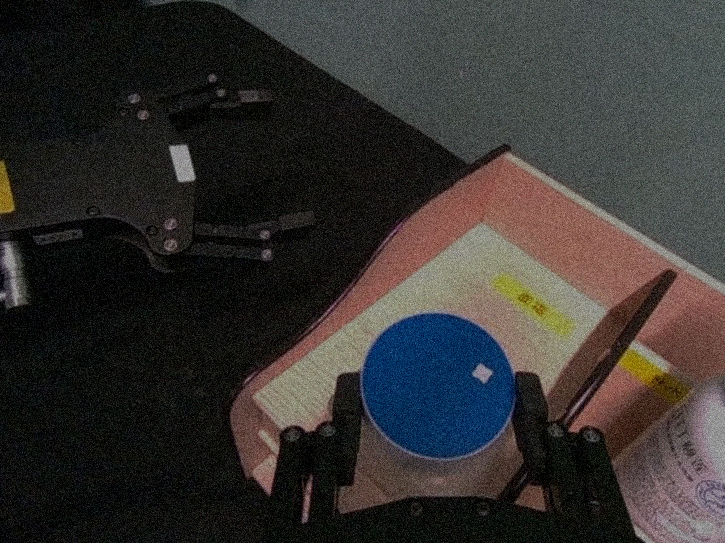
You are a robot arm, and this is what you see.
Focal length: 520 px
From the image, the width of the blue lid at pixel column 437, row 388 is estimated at 4.8 cm.
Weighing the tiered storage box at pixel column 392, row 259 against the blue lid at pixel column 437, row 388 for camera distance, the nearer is the blue lid.
